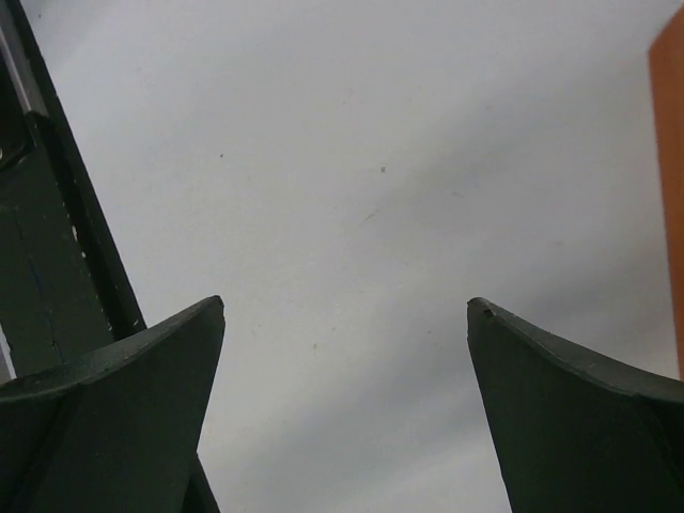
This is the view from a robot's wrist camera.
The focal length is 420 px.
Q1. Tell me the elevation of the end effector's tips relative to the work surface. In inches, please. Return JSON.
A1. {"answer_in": 6.4}

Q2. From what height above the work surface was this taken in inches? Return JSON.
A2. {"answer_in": 12.0}

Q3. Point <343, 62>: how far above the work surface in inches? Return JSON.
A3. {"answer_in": 0.0}

